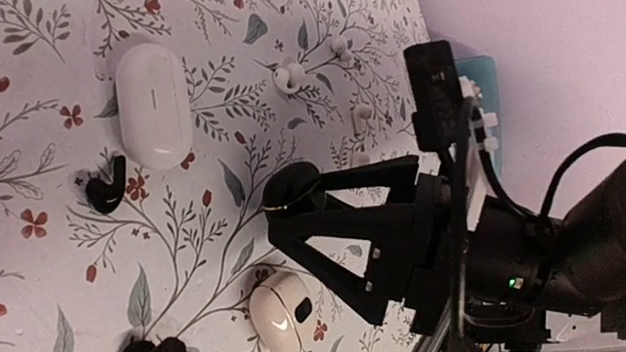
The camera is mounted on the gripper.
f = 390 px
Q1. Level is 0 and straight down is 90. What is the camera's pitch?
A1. 37 deg.

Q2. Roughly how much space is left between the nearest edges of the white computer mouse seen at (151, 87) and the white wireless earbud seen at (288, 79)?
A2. 4 inches.

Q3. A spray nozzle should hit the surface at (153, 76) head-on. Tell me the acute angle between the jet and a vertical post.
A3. 7 deg.

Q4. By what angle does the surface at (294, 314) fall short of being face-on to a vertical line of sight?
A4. 1 deg.

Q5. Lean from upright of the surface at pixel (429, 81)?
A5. 18 deg.

